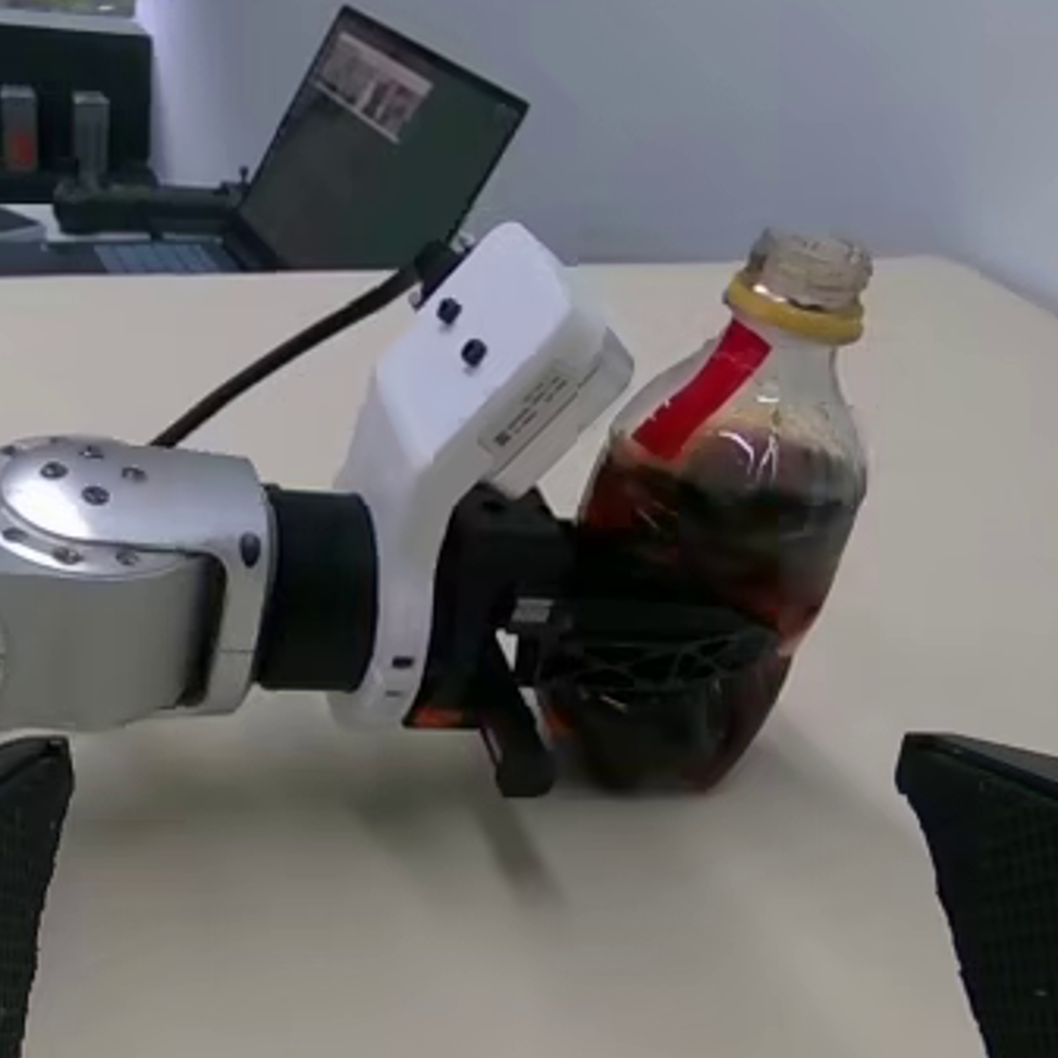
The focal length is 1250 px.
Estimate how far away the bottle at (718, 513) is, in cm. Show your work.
Physical size ≈ 14.1 cm
Edge pixels: (619, 785), (818, 239)
Apparent size = √((818 − 619)² + (785 − 239)²) = 581 px
Depth = focal length × physical size ÷ apparent size = 1250 × 14.1 ÷ 581 = 30.3 cm
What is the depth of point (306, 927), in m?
0.279
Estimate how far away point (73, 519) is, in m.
0.248
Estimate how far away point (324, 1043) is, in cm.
25.7
